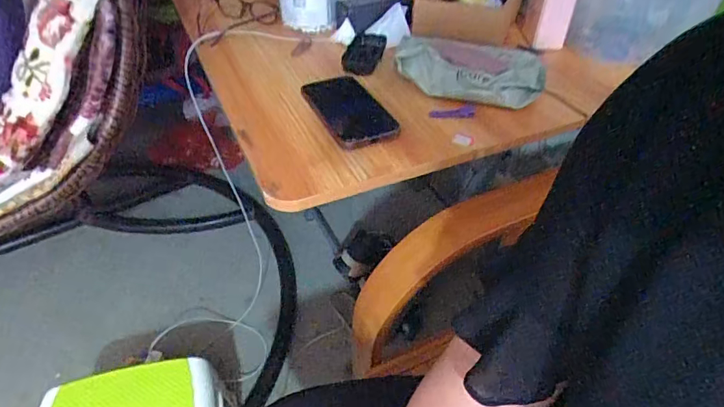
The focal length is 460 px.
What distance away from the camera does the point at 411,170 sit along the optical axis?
0.528 meters

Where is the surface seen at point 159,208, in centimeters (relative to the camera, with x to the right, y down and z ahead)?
(-64.1, 1.5, 146.7)

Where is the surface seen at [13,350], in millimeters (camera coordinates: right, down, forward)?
(-865, 364, 1149)

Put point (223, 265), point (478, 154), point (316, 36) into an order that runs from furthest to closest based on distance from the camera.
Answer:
point (223, 265) → point (316, 36) → point (478, 154)

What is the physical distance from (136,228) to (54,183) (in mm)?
748

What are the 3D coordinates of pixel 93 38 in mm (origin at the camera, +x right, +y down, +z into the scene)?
(-345, -212, 594)

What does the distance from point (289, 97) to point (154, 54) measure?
3.852 feet

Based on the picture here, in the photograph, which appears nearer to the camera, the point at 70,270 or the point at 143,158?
the point at 70,270

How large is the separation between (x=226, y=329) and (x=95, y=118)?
2.099 feet

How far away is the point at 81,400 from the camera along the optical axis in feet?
2.578

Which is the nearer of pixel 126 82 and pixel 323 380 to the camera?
pixel 126 82

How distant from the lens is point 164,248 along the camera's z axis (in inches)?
53.32

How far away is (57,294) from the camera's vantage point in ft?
4.051

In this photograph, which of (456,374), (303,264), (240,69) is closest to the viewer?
(456,374)

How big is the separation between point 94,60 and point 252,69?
21.2 centimetres

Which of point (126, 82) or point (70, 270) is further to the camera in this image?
point (70, 270)

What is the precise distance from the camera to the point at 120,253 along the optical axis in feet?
4.336

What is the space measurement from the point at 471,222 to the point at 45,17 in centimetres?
59.5

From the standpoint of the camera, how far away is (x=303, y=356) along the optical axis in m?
1.075

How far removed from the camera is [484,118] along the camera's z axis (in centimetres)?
58.7

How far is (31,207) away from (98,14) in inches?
11.03

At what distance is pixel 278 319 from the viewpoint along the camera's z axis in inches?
45.10

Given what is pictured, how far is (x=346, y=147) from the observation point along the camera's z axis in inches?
21.39
